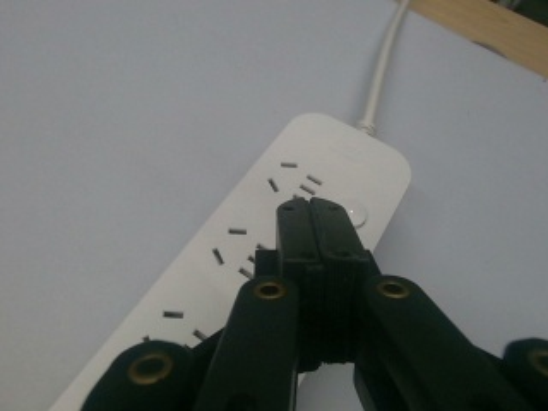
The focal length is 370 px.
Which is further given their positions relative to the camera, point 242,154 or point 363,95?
point 363,95

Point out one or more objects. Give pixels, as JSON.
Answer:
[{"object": "little round button", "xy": [355, 211]}]

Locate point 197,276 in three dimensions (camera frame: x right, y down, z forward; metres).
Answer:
(-0.030, 0.028, 0.146)

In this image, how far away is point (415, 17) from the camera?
0.284 m

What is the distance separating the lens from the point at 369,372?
2.76 inches

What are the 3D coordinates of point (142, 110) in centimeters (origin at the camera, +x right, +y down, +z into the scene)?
(-8.0, -5.8, 22.4)

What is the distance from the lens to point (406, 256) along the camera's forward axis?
19.1cm

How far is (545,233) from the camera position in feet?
0.666

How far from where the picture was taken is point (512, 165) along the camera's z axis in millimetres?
223

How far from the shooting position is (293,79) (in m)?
0.246

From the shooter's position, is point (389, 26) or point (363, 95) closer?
point (363, 95)

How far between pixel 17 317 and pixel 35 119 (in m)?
0.118

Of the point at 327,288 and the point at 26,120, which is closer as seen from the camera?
the point at 327,288

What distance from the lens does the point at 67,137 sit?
211mm

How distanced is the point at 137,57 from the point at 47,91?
60 millimetres

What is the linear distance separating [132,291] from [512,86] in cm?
27.2

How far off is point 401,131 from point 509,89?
91 mm

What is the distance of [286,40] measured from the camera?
26.4cm
